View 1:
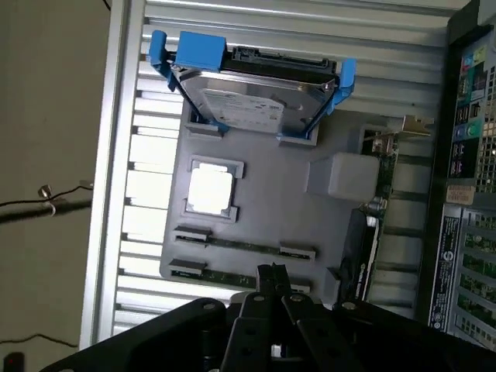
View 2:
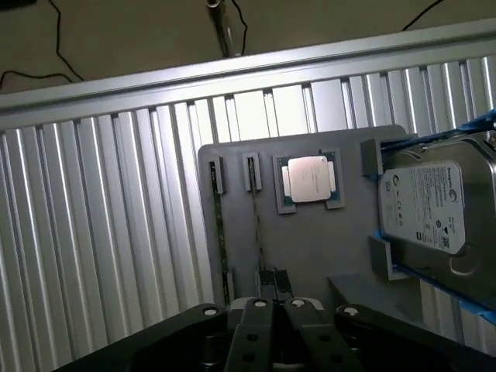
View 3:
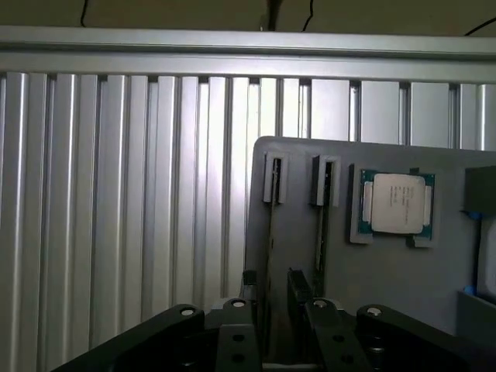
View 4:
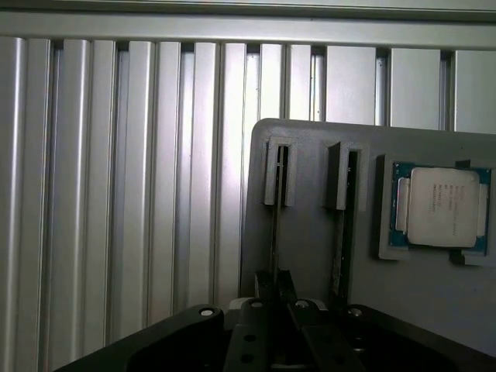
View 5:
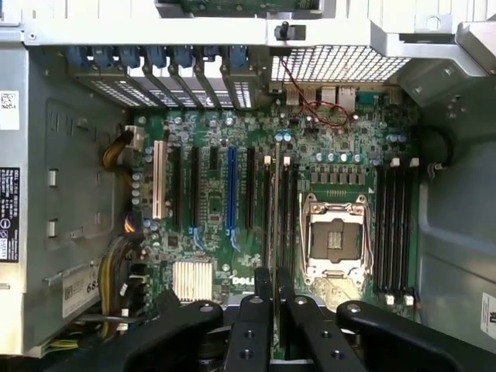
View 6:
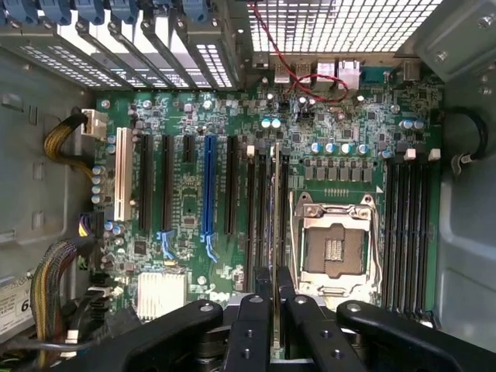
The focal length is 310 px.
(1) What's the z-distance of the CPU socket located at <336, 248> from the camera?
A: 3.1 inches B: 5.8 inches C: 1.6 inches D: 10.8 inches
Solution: D
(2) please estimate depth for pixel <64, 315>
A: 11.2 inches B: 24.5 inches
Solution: A
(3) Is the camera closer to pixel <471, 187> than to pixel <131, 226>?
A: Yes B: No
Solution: A
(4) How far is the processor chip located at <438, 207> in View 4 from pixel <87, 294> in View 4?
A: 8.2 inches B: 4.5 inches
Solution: A
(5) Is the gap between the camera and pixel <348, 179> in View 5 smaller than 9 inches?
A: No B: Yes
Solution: A
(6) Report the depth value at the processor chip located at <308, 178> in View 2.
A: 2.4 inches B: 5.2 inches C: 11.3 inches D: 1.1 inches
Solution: C
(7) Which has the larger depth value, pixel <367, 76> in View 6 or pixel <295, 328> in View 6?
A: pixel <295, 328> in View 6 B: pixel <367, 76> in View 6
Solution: B
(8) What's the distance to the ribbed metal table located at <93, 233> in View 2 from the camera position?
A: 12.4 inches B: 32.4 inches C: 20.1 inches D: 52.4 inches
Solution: A
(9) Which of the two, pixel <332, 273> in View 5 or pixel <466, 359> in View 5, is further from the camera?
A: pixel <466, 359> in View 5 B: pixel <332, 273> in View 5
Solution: B
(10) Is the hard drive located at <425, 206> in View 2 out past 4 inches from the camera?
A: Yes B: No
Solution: A
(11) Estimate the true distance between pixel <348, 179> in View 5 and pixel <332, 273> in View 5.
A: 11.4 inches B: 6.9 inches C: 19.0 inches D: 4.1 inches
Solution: D
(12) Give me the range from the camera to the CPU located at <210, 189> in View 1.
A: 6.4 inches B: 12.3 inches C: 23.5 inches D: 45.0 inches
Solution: B
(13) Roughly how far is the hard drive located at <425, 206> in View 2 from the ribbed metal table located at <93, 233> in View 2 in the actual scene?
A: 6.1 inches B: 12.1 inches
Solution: B
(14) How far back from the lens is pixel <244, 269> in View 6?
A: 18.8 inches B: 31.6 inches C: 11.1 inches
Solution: C
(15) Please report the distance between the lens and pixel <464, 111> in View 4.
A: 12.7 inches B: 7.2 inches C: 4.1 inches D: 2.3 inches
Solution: B
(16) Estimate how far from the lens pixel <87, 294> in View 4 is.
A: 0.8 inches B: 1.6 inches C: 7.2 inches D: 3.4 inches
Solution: C
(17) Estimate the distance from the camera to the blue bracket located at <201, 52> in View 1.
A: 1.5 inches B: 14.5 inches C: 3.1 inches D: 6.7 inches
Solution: D
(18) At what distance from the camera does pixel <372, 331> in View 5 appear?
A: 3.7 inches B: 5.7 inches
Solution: A
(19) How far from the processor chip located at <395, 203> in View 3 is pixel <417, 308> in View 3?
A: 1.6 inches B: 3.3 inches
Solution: B
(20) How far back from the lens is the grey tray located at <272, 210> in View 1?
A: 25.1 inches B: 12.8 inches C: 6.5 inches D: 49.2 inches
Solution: B
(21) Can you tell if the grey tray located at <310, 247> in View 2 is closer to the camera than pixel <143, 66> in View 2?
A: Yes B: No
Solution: A
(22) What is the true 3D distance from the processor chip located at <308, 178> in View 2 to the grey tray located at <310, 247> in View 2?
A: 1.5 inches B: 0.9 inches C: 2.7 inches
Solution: C
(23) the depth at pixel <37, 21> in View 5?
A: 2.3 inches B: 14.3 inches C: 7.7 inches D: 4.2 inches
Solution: C
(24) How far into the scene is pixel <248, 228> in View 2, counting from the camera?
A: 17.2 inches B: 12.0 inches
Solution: B
